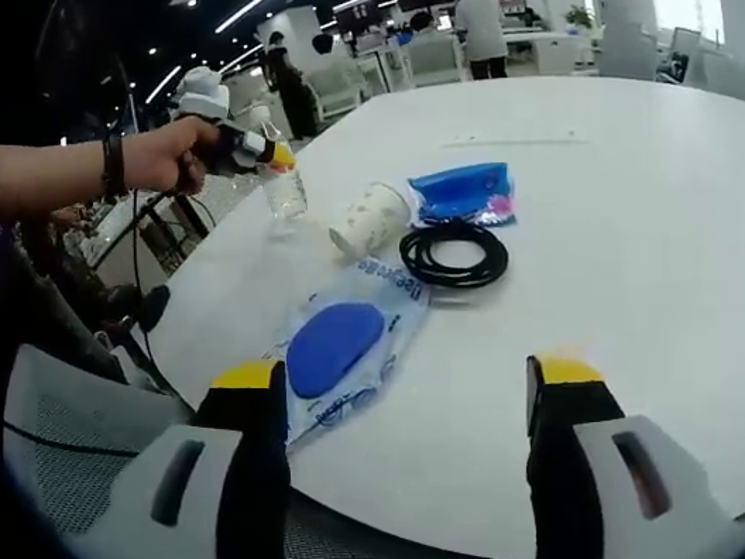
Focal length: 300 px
Q: The white paper cup seen at column 378, row 216 length?
A: 9 centimetres
Q: i need the depth for the white paper cup seen at column 378, row 216
A: 33 centimetres
Q: How wide do my fingers need to spread to hold the white paper cup seen at column 378, row 216?
A: 6 centimetres
